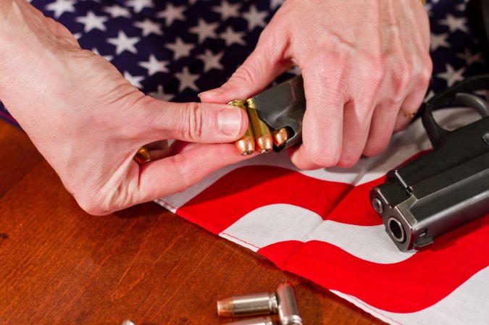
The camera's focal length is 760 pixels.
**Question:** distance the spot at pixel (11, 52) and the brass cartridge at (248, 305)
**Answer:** About 161 millimetres.

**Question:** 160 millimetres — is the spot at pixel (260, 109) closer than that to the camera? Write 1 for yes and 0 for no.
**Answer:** 0

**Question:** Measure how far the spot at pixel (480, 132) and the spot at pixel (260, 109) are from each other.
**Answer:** About 115 millimetres.

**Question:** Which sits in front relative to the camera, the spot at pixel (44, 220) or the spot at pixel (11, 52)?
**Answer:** The spot at pixel (11, 52).

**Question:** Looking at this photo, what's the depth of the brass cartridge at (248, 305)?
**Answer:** About 356 millimetres.

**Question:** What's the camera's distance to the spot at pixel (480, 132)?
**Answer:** About 396 millimetres.

